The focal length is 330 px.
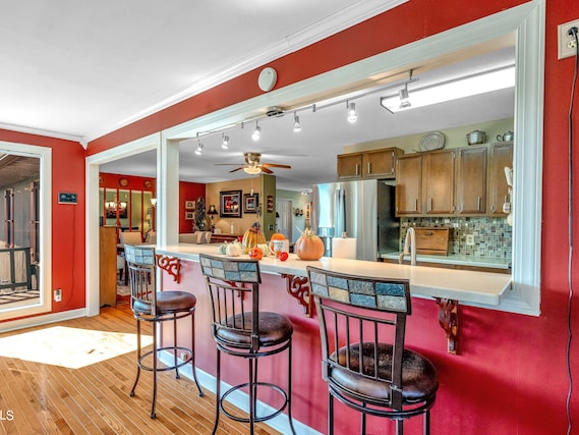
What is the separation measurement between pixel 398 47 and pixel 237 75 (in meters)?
1.22

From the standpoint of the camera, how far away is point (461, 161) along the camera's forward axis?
12.3 feet

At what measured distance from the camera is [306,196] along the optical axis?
12524 mm

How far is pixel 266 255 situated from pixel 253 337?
28.4 inches

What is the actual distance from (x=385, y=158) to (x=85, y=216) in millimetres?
4069

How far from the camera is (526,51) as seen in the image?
4.14 ft

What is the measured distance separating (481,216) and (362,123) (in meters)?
1.70

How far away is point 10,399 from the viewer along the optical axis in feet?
7.57

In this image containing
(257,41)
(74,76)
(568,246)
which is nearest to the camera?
(568,246)

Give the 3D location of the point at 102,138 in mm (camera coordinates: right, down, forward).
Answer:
(-2332, -988, 4052)

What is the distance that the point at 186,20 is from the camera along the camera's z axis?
5.90ft

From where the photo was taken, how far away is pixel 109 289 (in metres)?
4.74

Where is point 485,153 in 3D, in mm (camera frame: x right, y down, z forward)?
(2135, -697, 3589)

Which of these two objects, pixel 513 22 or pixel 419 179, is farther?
pixel 419 179

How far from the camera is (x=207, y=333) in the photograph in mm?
2604

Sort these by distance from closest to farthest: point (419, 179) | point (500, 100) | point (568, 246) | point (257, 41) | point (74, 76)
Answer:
point (568, 246), point (257, 41), point (74, 76), point (500, 100), point (419, 179)

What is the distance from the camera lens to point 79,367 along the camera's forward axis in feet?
9.24

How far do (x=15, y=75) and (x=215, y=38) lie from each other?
1709 mm

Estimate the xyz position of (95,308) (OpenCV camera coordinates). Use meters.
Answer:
(-2.61, 1.22, 4.37)

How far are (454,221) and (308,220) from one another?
8538 millimetres

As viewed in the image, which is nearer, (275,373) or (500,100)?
(275,373)

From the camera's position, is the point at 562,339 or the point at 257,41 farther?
the point at 257,41

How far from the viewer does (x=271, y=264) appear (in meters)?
1.82
